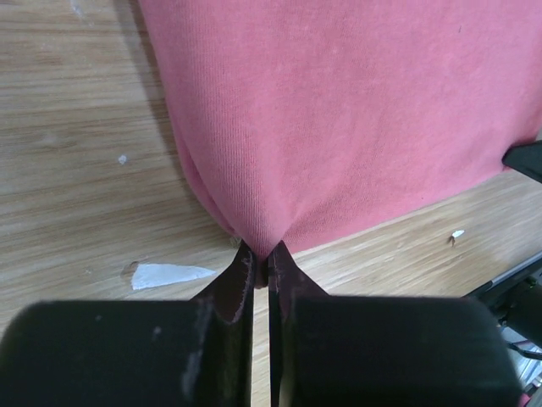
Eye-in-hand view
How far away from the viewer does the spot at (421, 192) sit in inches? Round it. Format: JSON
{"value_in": 8}
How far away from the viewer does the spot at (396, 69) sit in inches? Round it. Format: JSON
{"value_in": 6}
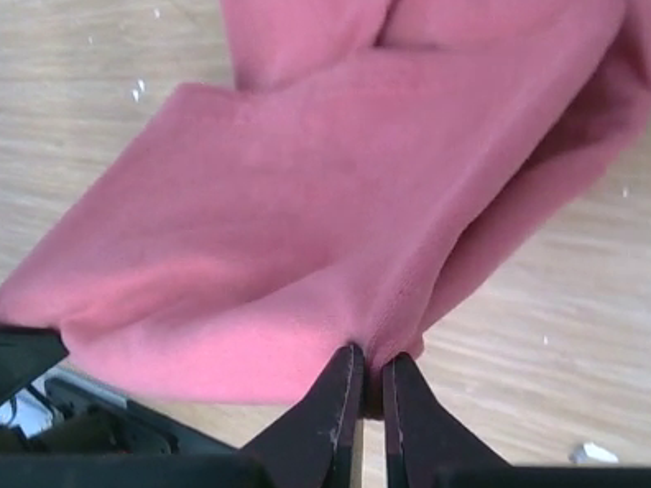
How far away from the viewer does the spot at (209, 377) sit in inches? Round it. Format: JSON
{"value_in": 8}
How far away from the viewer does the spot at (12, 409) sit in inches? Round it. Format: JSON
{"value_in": 29}
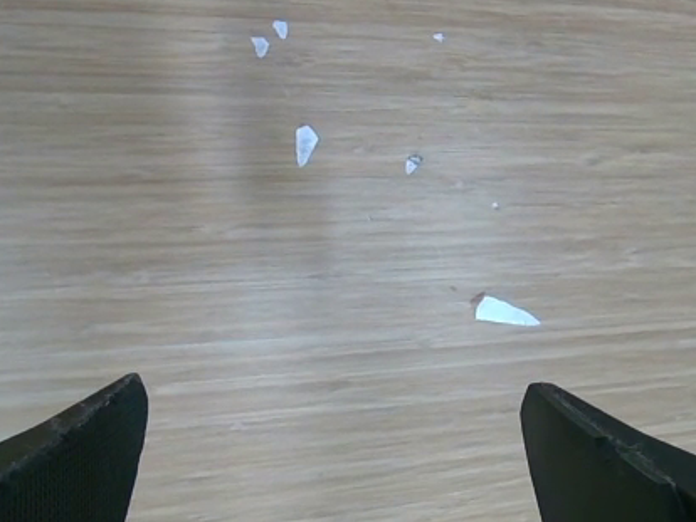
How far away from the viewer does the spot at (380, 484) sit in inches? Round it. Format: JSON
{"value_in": 13}
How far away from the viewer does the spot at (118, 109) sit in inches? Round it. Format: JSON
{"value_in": 10}
